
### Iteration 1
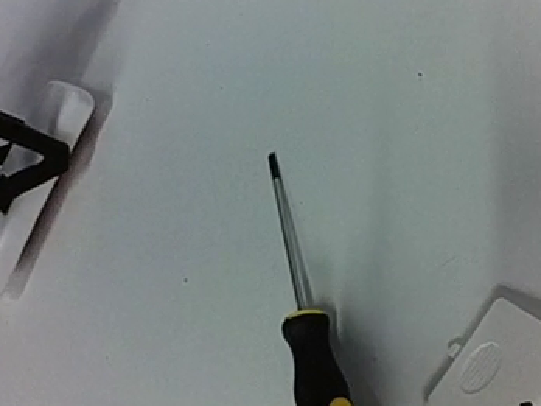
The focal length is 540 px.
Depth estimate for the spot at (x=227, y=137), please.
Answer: 10 inches

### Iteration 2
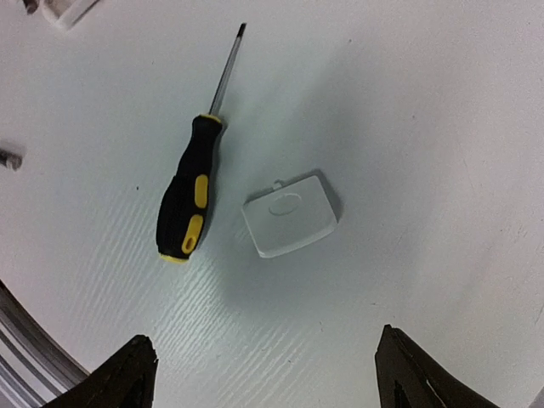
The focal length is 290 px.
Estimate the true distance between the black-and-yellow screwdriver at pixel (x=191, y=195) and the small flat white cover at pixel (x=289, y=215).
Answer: 2 inches

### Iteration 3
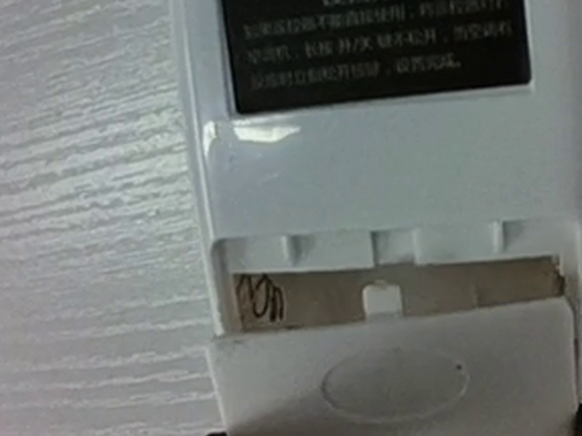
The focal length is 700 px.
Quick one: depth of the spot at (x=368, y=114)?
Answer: 3 inches

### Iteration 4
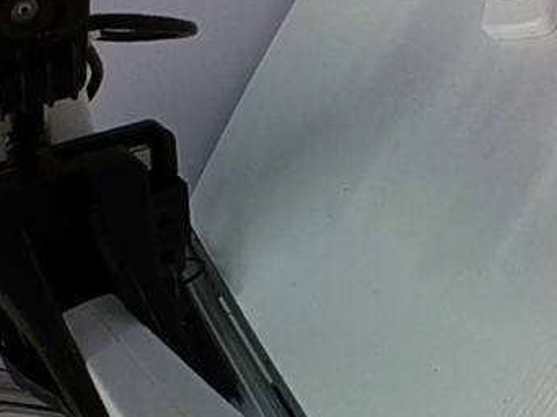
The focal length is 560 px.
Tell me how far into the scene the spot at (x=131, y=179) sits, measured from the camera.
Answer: 7 inches

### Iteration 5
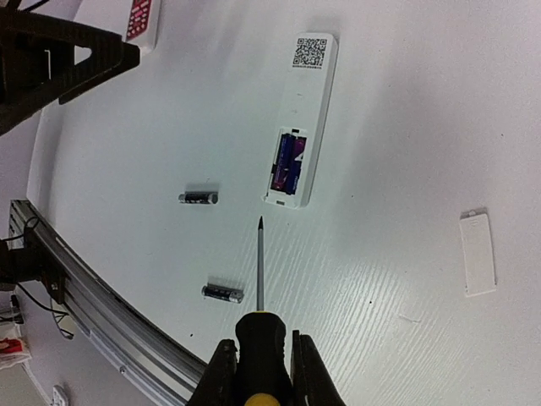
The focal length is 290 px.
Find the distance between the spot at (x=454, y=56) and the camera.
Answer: 7 inches
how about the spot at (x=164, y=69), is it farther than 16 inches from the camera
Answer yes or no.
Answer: no
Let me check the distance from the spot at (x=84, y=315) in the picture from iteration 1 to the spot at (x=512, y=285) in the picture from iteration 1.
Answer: 8 inches

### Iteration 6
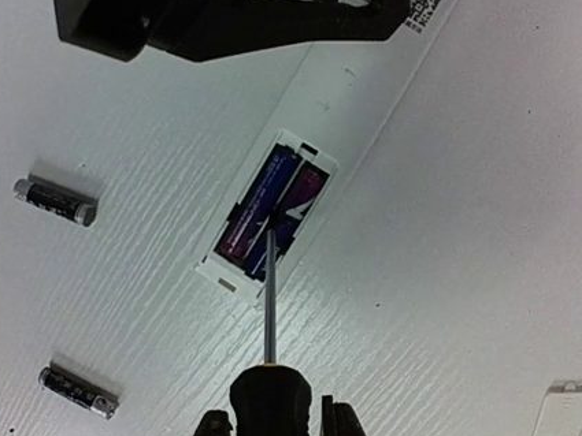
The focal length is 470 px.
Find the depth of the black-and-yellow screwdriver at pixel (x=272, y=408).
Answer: 4 inches
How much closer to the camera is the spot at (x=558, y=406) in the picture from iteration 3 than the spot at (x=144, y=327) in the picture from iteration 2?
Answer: 4 inches
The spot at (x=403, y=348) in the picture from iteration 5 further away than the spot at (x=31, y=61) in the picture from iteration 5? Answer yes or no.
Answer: yes
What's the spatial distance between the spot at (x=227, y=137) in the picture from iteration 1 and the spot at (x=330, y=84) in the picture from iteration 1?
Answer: 2 inches
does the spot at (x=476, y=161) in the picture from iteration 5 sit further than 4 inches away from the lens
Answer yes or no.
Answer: yes
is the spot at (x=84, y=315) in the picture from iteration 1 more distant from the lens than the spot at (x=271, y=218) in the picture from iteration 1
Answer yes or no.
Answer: yes
